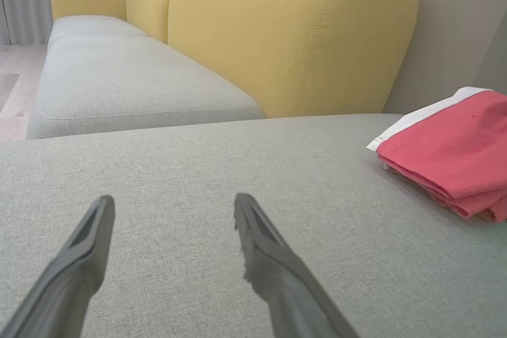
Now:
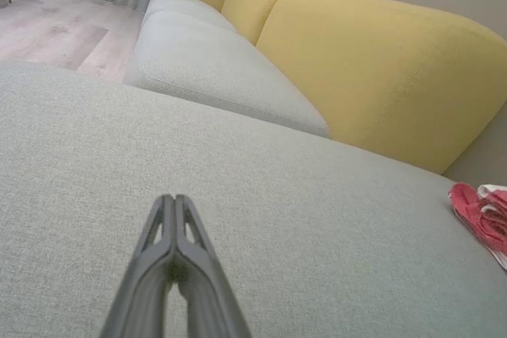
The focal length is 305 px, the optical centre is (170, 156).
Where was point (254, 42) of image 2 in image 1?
[164, 40]
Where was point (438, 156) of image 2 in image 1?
[372, 96]
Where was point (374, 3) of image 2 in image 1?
out of view
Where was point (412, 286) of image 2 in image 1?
[390, 284]
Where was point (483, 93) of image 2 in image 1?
[390, 18]
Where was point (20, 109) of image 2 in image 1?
out of view
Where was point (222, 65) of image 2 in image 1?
[128, 77]
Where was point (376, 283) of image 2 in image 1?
[348, 304]
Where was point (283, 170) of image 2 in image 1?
[204, 189]
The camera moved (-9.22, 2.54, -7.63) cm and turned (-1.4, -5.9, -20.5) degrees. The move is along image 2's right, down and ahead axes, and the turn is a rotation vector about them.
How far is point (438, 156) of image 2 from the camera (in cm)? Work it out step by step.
In image 1: (372, 96)
Lens distortion: too large to triangulate
Depth ≈ 76.7 cm
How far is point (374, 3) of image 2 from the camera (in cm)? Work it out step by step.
In image 1: out of view, so can't triangulate
Depth ≈ 87.5 cm
